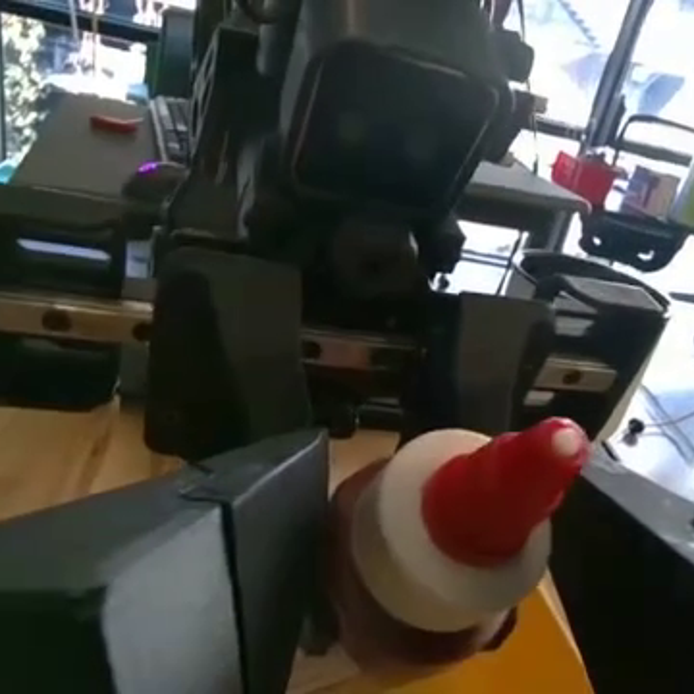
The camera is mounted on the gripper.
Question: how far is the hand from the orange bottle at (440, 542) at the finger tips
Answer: roughly 2.8 centimeters

